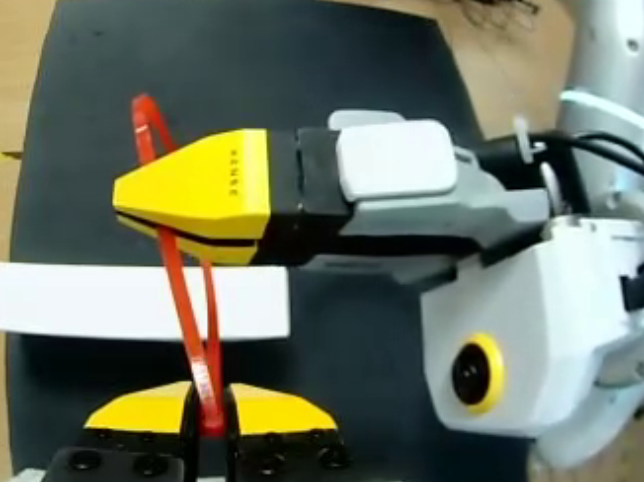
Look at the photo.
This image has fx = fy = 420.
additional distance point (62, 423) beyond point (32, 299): 7 cm
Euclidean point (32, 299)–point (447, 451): 51 cm
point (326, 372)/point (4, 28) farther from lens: point (4, 28)
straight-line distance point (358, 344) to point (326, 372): 5 cm
